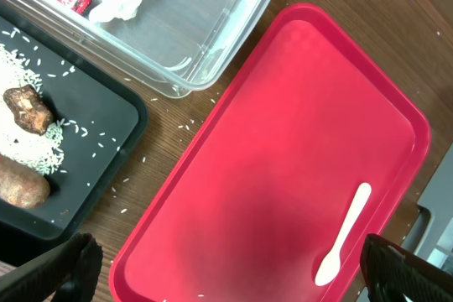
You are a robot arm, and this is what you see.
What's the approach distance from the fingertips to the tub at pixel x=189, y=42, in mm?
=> 245 mm or so.
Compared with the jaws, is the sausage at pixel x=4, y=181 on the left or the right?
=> Going by the photo, left.
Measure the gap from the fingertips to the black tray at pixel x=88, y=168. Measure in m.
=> 0.236 m away.
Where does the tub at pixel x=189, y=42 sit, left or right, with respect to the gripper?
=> Hmm, left.
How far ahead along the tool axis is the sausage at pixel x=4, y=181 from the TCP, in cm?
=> Around 12.6 cm to go.
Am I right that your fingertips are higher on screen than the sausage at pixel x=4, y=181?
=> No.
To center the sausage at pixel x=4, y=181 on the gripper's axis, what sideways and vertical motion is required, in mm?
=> To line the gripper up with the sausage at pixel x=4, y=181 in its own frame, it should move 195 mm left and 53 mm down.
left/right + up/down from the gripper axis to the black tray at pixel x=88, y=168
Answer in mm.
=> It's 147 mm left and 66 mm down in the gripper's frame.
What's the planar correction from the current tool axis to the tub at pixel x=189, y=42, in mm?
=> Aligning the claw with the tub at pixel x=189, y=42 in the gripper's frame takes 46 mm left and 49 mm up.
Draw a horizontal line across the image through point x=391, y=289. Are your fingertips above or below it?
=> The fingertips appear above point x=391, y=289 in the image.
